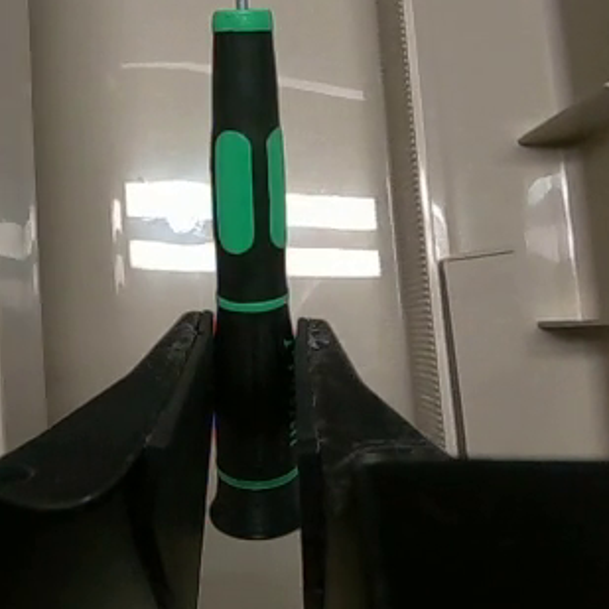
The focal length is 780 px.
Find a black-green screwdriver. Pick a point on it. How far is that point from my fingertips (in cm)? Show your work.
Where the fingertips would meet: at (256, 335), depth: about 14.9 cm
Black-green screwdriver: at (247, 221), depth: about 12.9 cm
Forward = object depth - fingertip depth = 12.9 - 14.9 = -2.0 cm
Right of the fingertips: about -0.1 cm
Down from the fingertips: about -2.1 cm
Distance = sqrt(forward^2 + right^2 + down^2) = sqrt((-2.0)^2 + (-0.1)^2 + (-2.1)^2) = 2.9 cm
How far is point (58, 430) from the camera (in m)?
0.086
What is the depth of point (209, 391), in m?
0.103
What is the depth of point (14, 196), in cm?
21.4
